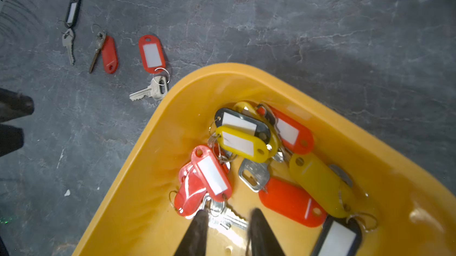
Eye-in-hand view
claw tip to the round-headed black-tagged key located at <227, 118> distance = 69 millimetres
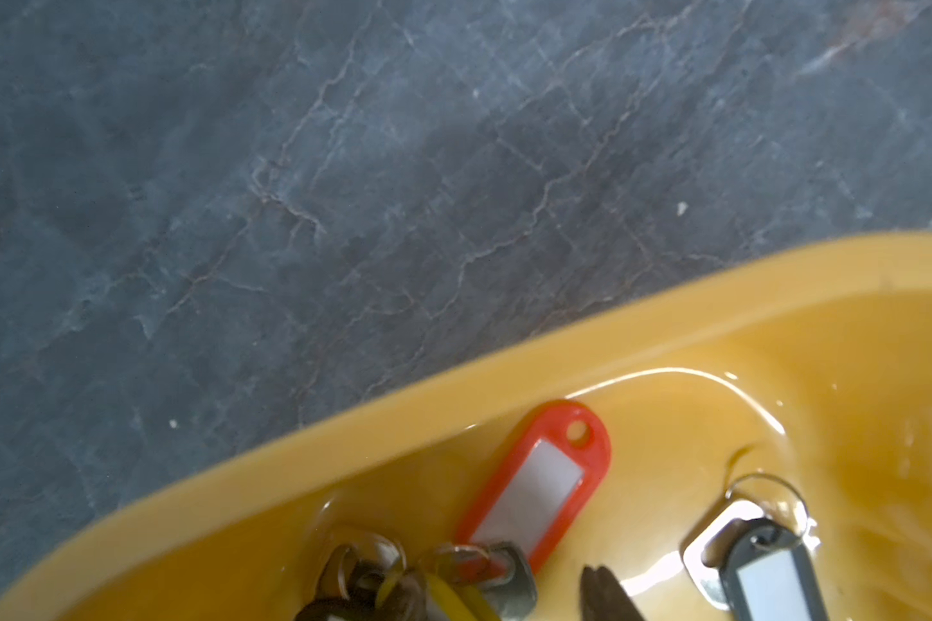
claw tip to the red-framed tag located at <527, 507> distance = 17 millimetres
